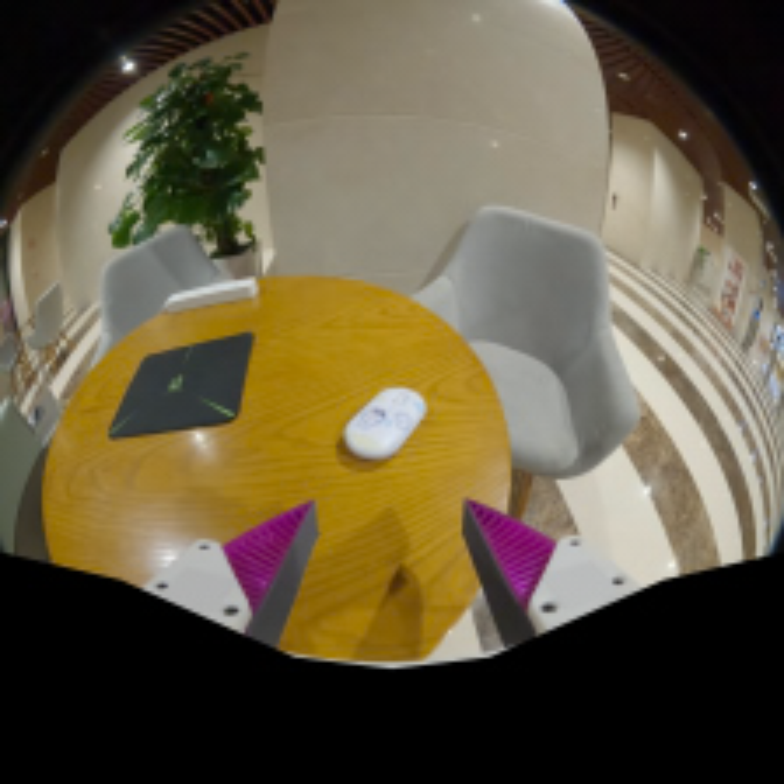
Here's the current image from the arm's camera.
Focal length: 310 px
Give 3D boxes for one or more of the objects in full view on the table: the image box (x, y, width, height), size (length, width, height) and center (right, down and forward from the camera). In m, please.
white computer mouse: [343, 388, 84, 70]; [0.101, 0.058, 0.024]; [-0.005, 0.034, 0.328] m

